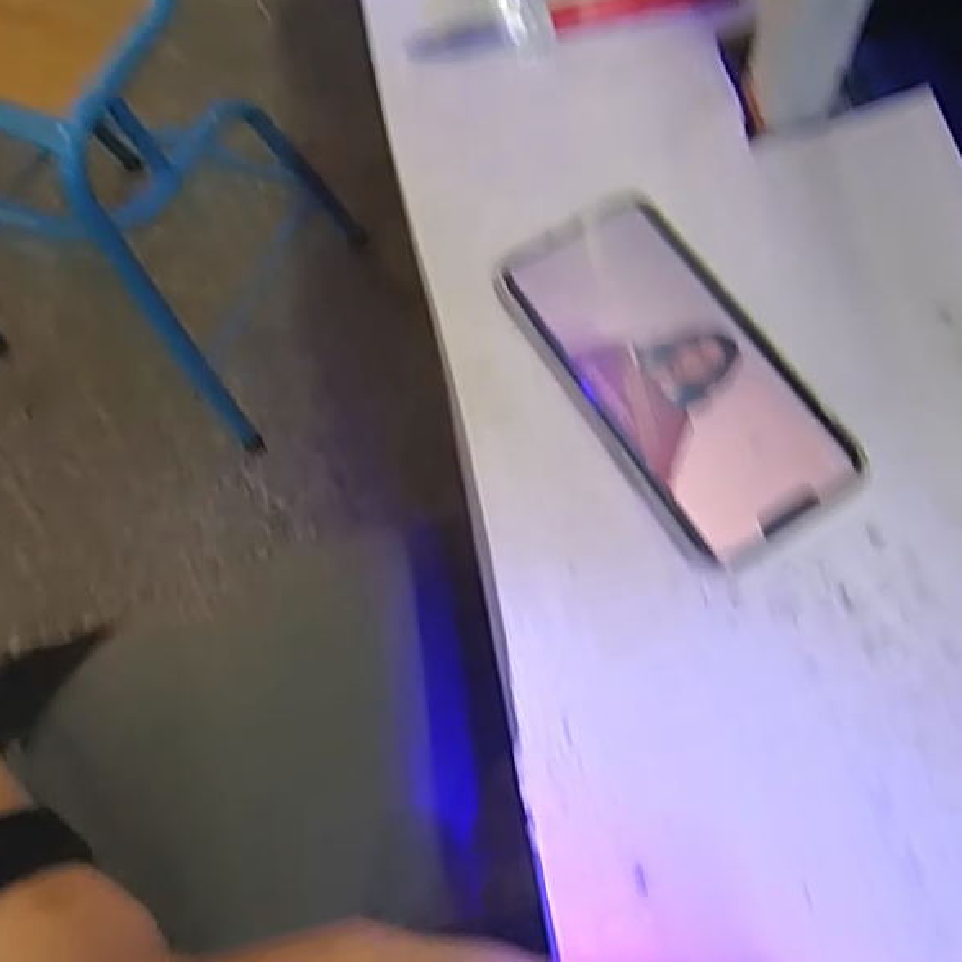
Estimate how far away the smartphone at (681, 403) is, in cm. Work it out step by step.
Edge pixels: (566, 222), (791, 528)
Physical size parallel to the image plane ≈ 15.6 cm
Size in pixels = √((791 - 566)² + (528 - 222)²) = 380 px
Focal length ≈ 910 px
Depth = focal length · physical size / size in pixels = 910 · 15.6 / 380 = 37.4 cm
